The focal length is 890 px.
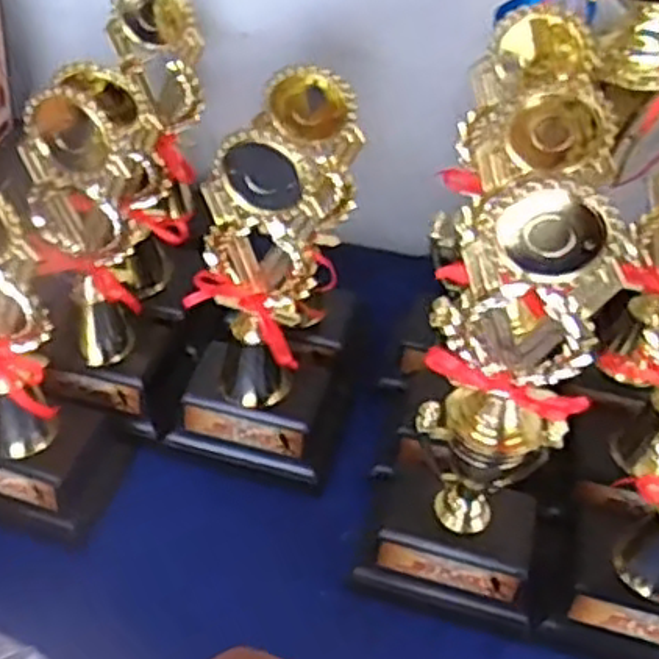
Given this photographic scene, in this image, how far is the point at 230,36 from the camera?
2.355 ft

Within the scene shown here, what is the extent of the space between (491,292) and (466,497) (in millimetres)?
159

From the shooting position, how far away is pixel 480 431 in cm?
48.8

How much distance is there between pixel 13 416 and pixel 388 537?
0.247 metres

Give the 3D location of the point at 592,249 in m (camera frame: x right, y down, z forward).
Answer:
(0.118, -0.035, 0.410)

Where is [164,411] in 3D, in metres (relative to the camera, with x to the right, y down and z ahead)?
(-0.118, 0.059, 0.628)

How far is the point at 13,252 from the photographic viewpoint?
1.533 feet

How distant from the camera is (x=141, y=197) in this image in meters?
0.613

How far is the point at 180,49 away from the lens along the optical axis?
2.136 feet

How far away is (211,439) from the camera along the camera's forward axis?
0.622 m

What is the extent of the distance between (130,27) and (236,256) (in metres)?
0.212

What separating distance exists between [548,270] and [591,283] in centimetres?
2.0

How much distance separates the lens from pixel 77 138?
52.0 centimetres

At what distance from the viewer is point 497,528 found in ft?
1.822

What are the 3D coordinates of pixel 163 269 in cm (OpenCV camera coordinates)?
(-12.7, -4.5, 67.5)

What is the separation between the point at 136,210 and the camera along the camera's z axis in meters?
0.619
